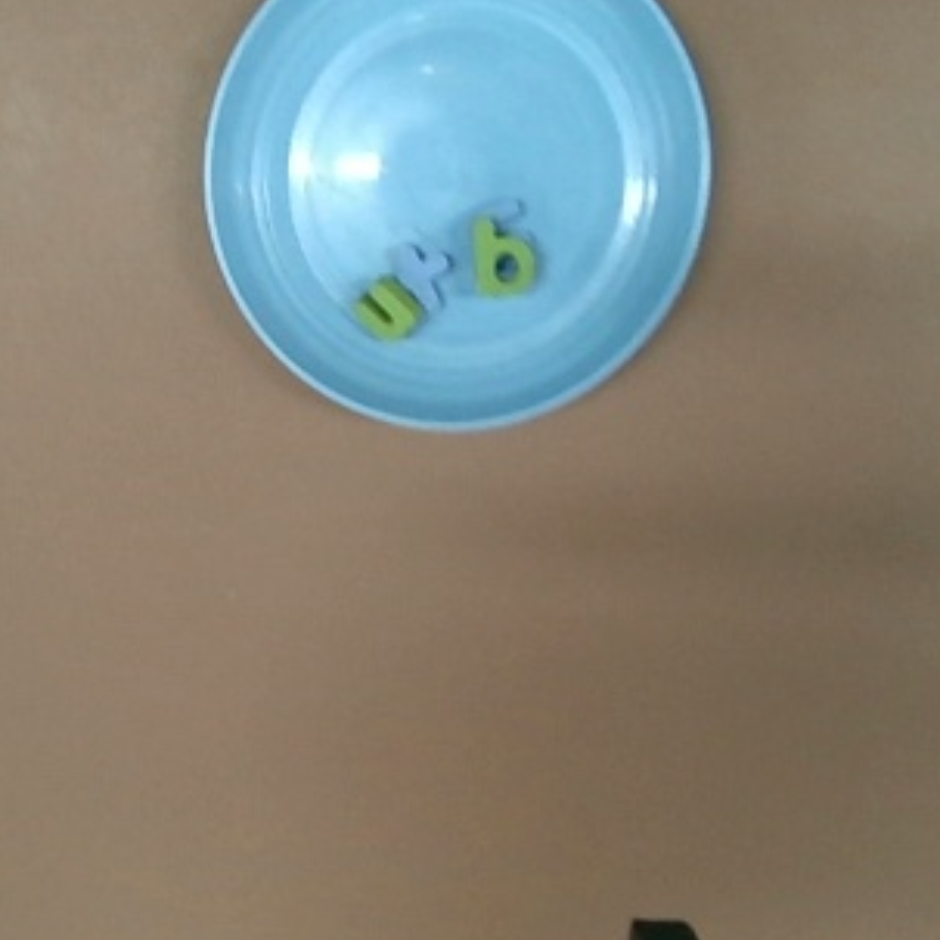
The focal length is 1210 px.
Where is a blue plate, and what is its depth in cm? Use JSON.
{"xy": [457, 69], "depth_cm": 48.5}
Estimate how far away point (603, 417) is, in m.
0.522
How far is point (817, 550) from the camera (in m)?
0.530
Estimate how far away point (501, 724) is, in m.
0.563
